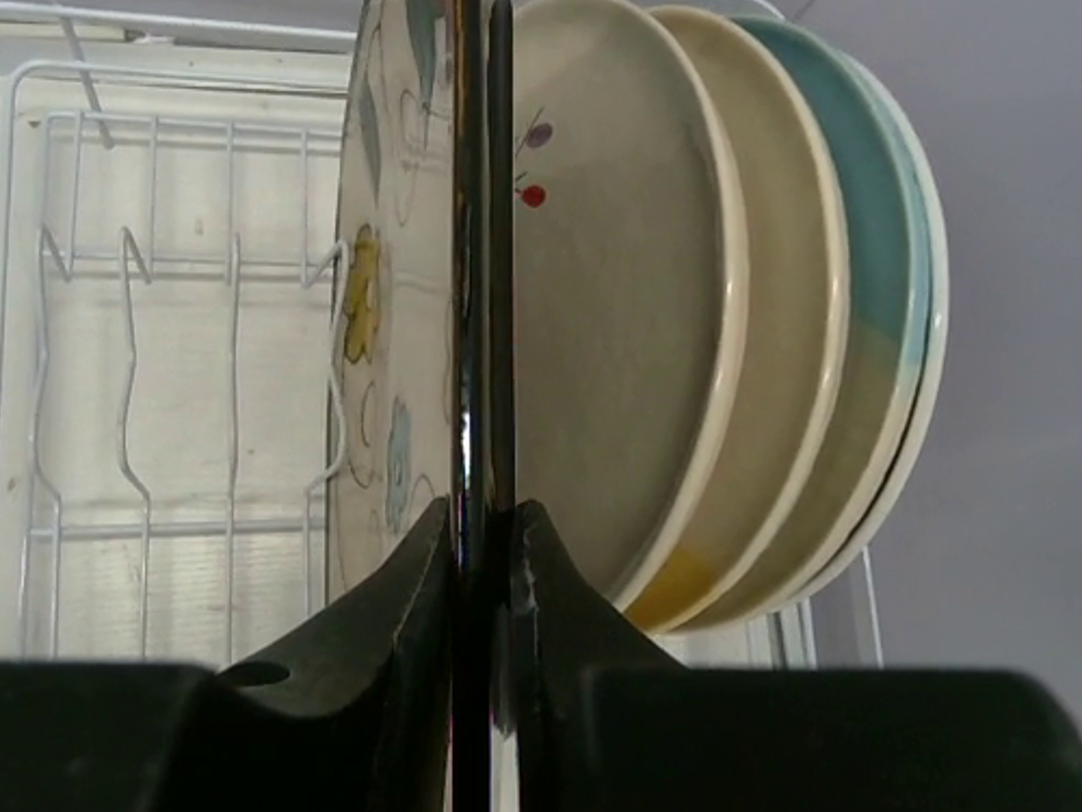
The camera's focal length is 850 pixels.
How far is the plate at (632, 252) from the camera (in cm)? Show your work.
Real size ≈ 16.0 cm
Opposite edges: (631, 5), (631, 598)
Apparent size = 598 - 5 = 593 px
Depth = focal length * real size / apparent size = 850 * 16.0 / 593 = 22.9 cm
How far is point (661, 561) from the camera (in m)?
0.222
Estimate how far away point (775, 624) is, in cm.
40.8
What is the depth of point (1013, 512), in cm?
31.9
